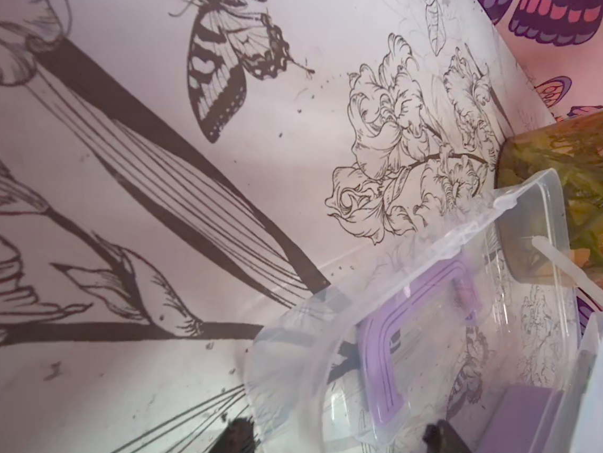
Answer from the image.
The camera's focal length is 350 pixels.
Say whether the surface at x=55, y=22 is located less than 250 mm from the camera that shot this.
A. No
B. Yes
B
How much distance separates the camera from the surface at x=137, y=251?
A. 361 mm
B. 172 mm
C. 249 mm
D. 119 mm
D
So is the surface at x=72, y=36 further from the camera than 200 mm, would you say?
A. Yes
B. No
B
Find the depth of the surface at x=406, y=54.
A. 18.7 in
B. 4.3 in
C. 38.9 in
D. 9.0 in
D
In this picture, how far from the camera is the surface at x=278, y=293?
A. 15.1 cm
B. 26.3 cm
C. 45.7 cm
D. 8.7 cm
A
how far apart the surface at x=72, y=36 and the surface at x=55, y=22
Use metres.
0.005 m
